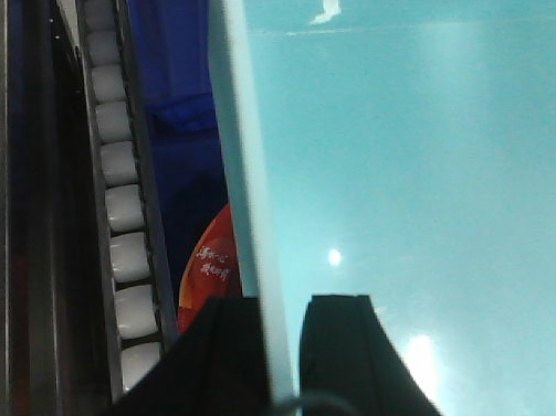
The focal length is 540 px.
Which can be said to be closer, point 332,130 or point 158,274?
point 332,130

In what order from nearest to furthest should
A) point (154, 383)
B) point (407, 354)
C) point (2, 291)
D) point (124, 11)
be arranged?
point (154, 383)
point (407, 354)
point (2, 291)
point (124, 11)

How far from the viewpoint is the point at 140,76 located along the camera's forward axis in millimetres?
435

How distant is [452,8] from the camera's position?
0.22 meters

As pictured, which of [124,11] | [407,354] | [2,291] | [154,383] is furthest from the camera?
[124,11]

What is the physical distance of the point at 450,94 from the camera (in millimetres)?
228

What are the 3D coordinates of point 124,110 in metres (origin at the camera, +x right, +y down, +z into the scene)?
(-0.115, -0.073, 0.405)

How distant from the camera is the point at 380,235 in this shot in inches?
8.32

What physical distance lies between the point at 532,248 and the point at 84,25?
379mm

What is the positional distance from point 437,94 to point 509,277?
7.9cm

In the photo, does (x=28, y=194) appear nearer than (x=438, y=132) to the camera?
No

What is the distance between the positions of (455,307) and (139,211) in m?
0.23

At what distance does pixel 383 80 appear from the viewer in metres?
0.23

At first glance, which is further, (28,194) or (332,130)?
(28,194)

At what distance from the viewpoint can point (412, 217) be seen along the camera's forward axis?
8.43 inches

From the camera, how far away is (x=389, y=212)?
0.21 m

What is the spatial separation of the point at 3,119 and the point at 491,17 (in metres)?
0.30

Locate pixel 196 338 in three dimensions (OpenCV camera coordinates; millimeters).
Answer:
(-14, 22, 93)

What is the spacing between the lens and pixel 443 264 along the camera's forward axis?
8.34 inches

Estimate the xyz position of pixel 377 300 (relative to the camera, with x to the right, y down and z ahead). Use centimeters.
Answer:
(3.7, 3.4, 20.6)

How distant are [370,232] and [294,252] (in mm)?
31

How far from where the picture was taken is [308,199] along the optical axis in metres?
0.21
